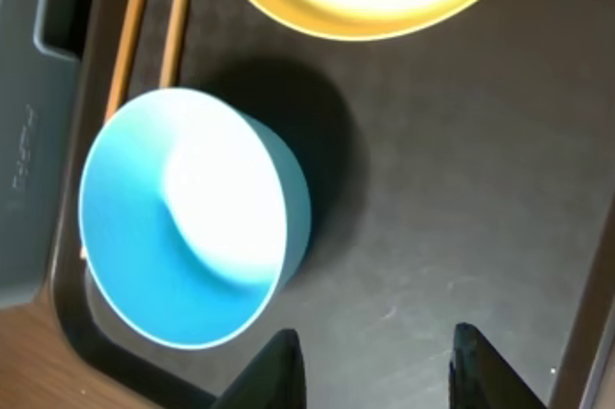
**Question:** how far left right up down to get on the yellow-green plate at column 380, row 6
Use meters.
**Answer:** Right 0.006 m, up 0.028 m

**Question:** How far does the TCP still need to travel forward to reach the level of the yellow-green plate at column 380, row 6, in meters?
**Answer:** 0.201 m

